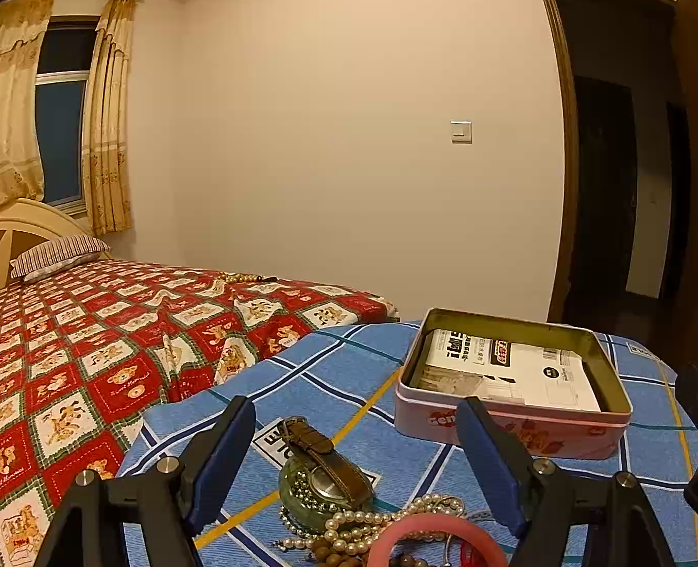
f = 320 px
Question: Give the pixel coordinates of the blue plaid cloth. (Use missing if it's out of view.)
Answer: x=351, y=374

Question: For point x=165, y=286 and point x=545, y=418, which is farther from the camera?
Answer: point x=165, y=286

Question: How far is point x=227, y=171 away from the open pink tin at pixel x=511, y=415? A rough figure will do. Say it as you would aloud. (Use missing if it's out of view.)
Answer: one hundred ninety-seven centimetres

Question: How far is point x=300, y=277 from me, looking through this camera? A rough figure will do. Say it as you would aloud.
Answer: one hundred seventy-five centimetres

